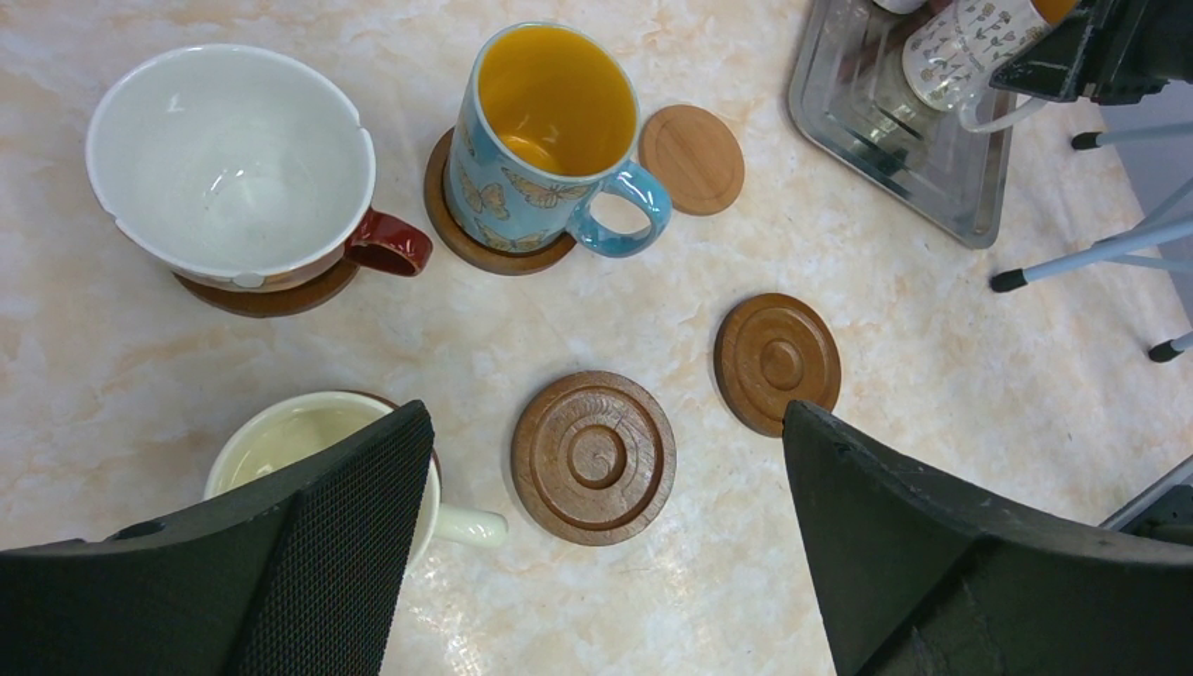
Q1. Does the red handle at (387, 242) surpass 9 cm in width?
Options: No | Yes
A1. No

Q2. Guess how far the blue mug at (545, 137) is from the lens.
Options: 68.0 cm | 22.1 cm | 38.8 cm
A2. 38.8 cm

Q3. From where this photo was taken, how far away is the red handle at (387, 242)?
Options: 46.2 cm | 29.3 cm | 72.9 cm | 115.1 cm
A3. 29.3 cm

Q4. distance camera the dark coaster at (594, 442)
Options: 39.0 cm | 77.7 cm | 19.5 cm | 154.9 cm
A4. 39.0 cm

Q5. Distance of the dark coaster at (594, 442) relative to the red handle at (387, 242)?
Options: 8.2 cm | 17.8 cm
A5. 17.8 cm

